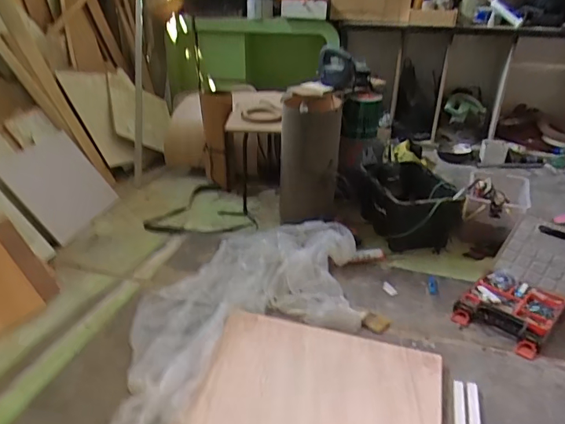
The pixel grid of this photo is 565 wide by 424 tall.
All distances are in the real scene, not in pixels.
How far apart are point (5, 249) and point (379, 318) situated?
1.302m

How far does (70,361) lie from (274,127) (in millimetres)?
1218

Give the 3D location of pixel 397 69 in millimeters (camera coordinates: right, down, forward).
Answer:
(565, -701, 2336)

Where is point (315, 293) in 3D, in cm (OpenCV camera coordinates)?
(11.7, 28.7, 165.7)

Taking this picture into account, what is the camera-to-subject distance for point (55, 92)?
2.425m

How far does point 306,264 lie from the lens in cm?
174.3

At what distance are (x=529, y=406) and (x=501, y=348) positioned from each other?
0.201 m

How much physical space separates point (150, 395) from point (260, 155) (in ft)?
4.050

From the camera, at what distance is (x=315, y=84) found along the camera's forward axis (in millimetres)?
1929

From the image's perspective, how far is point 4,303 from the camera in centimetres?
152.6

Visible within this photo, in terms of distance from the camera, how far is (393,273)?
5.906 feet

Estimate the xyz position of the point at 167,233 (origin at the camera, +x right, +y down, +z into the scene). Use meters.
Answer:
(-0.522, 0.096, 2.085)

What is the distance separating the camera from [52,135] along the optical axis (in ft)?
7.263

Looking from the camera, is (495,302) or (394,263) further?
(394,263)

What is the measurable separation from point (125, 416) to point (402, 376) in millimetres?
771

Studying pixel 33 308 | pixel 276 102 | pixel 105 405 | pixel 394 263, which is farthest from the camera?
pixel 276 102

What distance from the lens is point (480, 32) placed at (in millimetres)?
2268

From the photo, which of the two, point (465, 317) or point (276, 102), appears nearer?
point (465, 317)

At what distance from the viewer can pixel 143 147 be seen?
9.112 ft

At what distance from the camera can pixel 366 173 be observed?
2.031m

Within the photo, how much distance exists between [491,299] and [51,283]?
153.8 centimetres

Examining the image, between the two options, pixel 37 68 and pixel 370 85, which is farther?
pixel 37 68

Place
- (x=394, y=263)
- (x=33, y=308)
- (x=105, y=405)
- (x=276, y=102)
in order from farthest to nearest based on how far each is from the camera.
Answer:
1. (x=276, y=102)
2. (x=394, y=263)
3. (x=33, y=308)
4. (x=105, y=405)
